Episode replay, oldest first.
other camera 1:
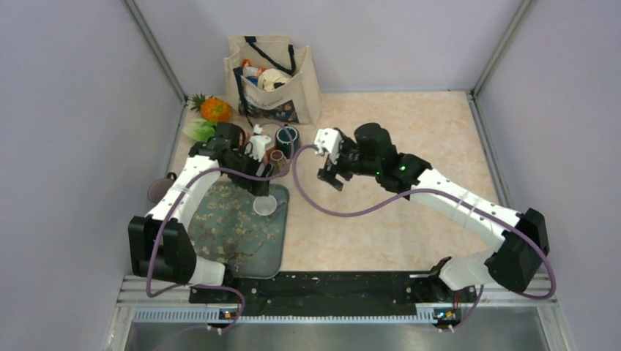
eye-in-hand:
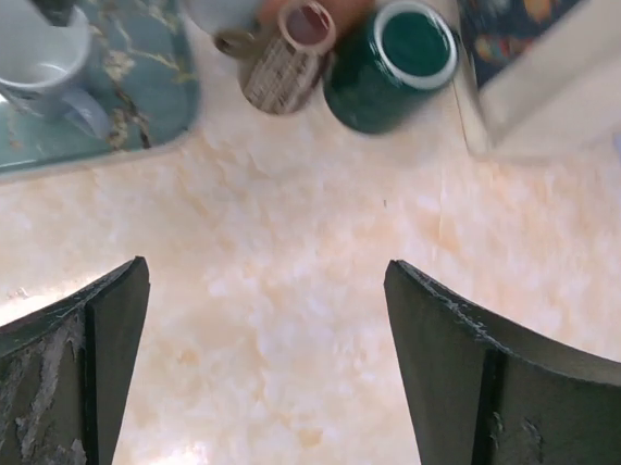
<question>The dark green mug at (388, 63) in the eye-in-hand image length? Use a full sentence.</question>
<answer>Tip to tip, the dark green mug at (388, 63) in the eye-in-hand image measures about 11.3 cm.</answer>
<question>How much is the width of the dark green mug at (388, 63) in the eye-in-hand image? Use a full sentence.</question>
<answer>In reality, the dark green mug at (388, 63) in the eye-in-hand image is 7.5 cm wide.</answer>
